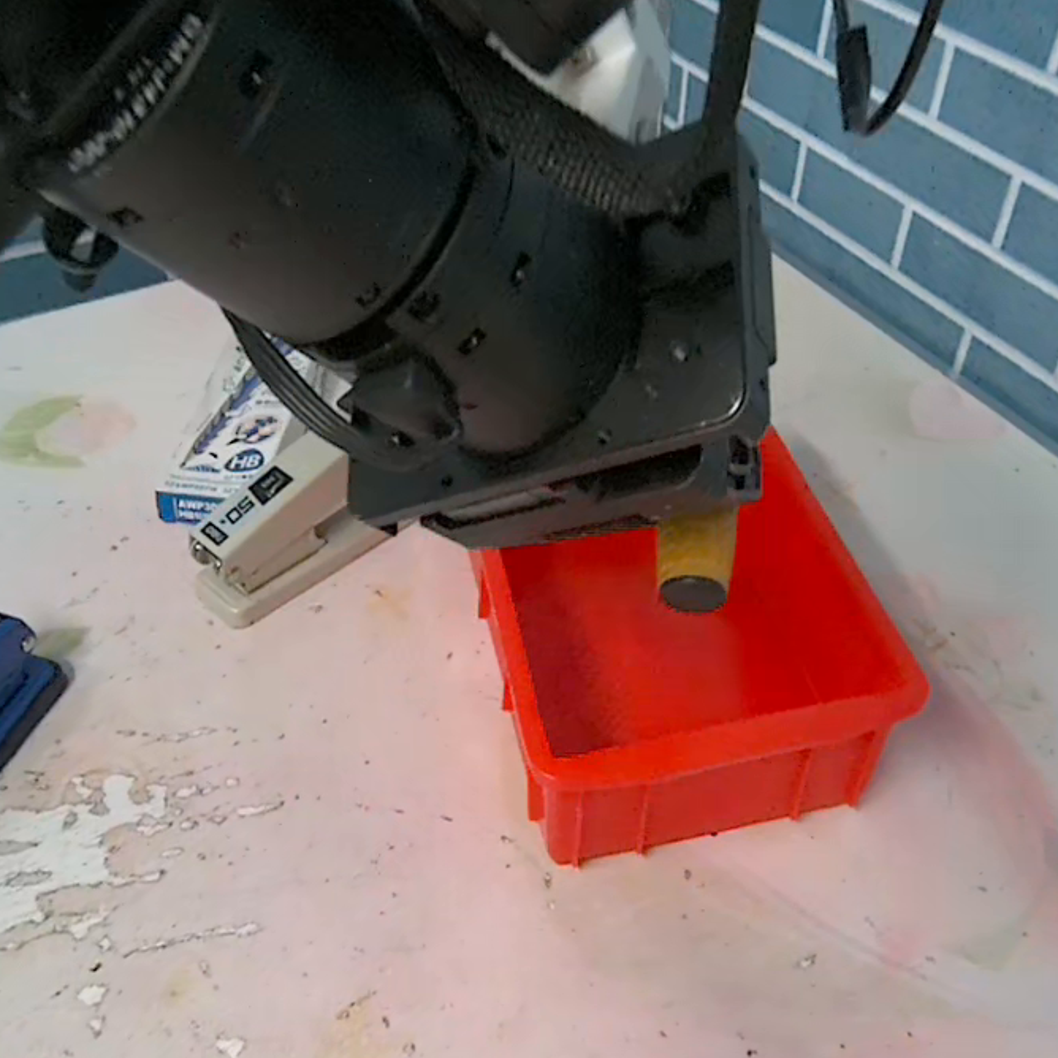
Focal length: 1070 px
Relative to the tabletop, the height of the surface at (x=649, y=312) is 21.6 cm.
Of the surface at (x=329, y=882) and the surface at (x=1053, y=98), the surface at (x=329, y=882) is lower.
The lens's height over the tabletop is 31.8 cm.
